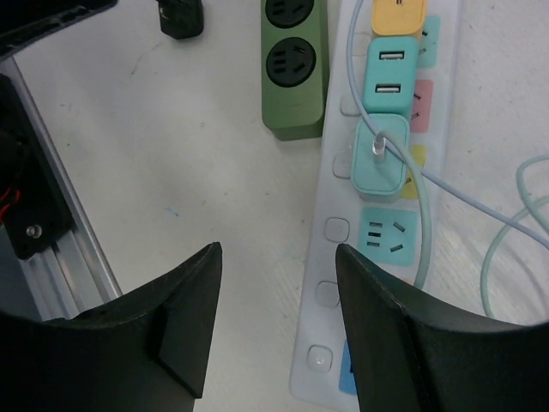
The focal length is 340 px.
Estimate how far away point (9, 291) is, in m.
0.319
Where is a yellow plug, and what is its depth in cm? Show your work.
Pixel: (395, 17)
Opposite edges: (372, 16), (424, 21)
Apparent span = √((424 − 372)² + (21 − 16)²) = 52 px
Physical span ≈ 2.6 cm
Depth = focal length × physical span / apparent span = 340 × 2.6 / 52 = 17.0 cm
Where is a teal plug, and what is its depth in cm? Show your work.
Pixel: (391, 63)
Opposite edges: (386, 112), (395, 37)
Apparent span = √((395 − 386)² + (112 − 37)²) = 76 px
Physical span ≈ 4.0 cm
Depth = focal length × physical span / apparent span = 340 × 4.0 / 76 = 17.9 cm
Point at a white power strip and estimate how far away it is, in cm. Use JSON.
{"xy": [321, 379], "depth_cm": 21.9}
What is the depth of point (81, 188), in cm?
32.5
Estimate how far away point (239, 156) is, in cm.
27.7
